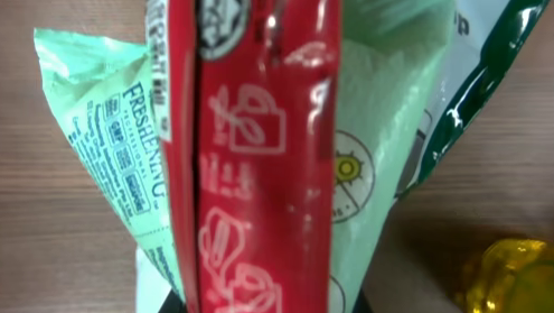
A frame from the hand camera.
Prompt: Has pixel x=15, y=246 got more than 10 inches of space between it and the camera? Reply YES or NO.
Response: NO.

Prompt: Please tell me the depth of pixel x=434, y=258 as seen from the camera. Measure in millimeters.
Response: Depth: 197 millimeters.

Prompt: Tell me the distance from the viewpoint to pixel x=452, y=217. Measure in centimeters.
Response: About 19.3 centimeters from the camera.

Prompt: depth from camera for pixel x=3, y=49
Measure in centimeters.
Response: Pixel x=3, y=49 sits about 17.2 centimeters away.

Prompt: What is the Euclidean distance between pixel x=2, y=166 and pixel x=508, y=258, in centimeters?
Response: Somewhere around 25.7 centimeters.

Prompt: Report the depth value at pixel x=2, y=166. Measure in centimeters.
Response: The camera is 18.2 centimeters from pixel x=2, y=166.

